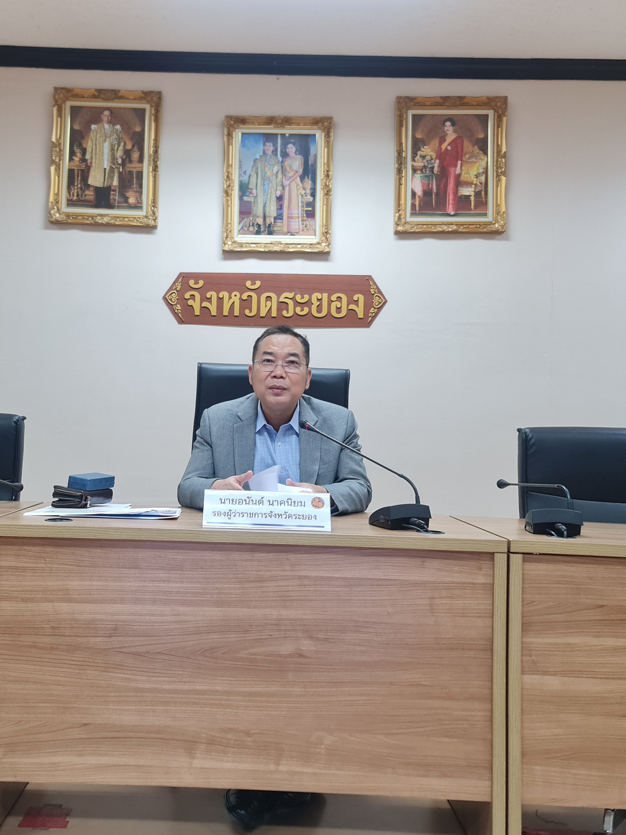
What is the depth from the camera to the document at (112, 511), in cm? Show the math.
Edge pixels: (24, 512), (180, 514)
Actual size across the view: about 42.0 cm
Apparent size = sqrt((180 - 24)^2 + (514 - 512)^2) = 156 px
Focal length: about 800 px
Depth = focal length * actual size / apparent size = 800 * 42.0 / 156 = 215.4 cm
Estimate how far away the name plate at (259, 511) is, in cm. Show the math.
Edge pixels: (203, 506), (331, 510)
Actual size across the view: about 30.6 cm
Apparent size = sqrt((331 - 203)^2 + (510 - 506)^2) = 128 px
Depth = focal length * actual size / apparent size = 800 * 30.6 / 128 = 191.2 cm
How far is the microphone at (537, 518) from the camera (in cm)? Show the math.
Edge pixels: (497, 481), (580, 533)
Actual size across the view: about 25.9 cm
Apparent size = sqrt((580 - 497)^2 + (533 - 481)^2) = 98 px
Depth = focal length * actual size / apparent size = 800 * 25.9 / 98 = 211.4 cm
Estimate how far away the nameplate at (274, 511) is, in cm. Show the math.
Edge pixels: (203, 505), (330, 508)
Actual size across the view: about 30.3 cm
Apparent size = sqrt((330 - 203)^2 + (508 - 505)^2) = 127 px
Depth = focal length * actual size / apparent size = 800 * 30.3 / 127 = 190.9 cm
